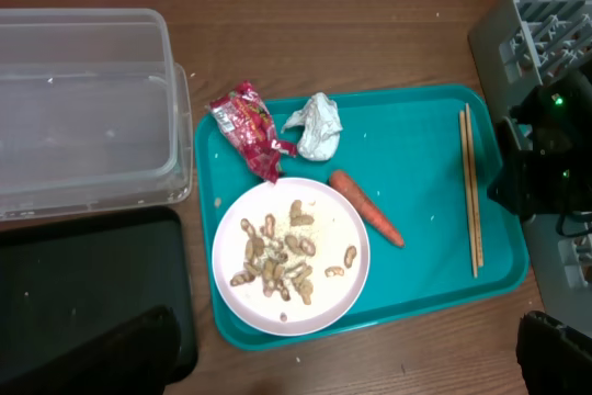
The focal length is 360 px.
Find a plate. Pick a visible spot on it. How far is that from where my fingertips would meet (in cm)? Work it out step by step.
Where the fingertips would meet: at (346, 324), depth ≈ 9.5 cm
Plate: at (334, 232), depth ≈ 45.2 cm
Forward = object depth - fingertip depth = 45.2 - 9.5 = 35.7 cm
Right of the fingertips ≈ -1.9 cm
Down from the fingertips ≈ 0.9 cm
Straight-line distance = √(forward² + right² + down²) = √(35.7² + (-1.9)² + 0.9²) = 35.8 cm
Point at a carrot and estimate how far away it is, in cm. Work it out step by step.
Location: (342, 182)
Edge pixels: (333, 173), (404, 245)
Apparent size = √((404 - 333)² + (245 - 173)²) = 101 px
Real size ≈ 12.9 cm
Depth = focal length × real size / apparent size = 360 × 12.9 / 101 = 46.0 cm
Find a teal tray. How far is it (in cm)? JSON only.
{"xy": [398, 154], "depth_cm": 49.9}
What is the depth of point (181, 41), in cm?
48.2
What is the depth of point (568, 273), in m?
0.449
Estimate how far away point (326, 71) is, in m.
0.511
